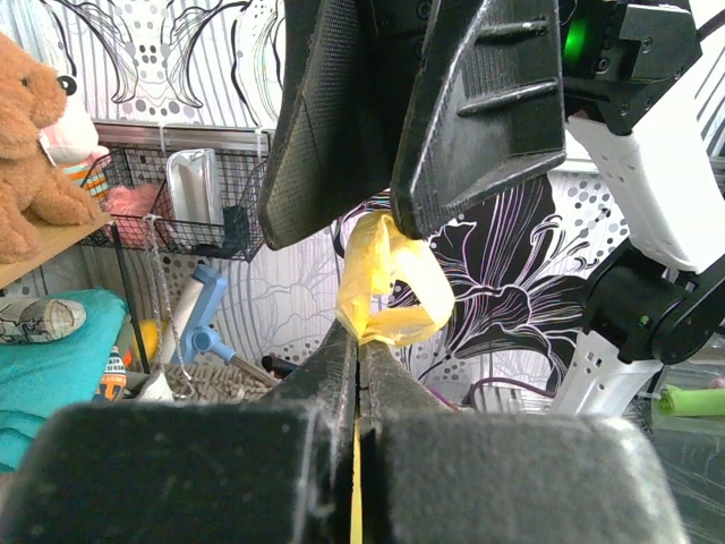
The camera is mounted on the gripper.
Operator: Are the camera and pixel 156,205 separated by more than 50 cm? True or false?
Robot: true
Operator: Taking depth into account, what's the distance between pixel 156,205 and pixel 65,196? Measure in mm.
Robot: 114 mm
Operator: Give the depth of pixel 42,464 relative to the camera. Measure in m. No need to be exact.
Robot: 0.03 m
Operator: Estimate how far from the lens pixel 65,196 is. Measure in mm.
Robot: 509 mm
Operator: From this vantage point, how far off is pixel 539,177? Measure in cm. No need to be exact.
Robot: 66 cm
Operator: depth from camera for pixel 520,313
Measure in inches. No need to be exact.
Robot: 31 in
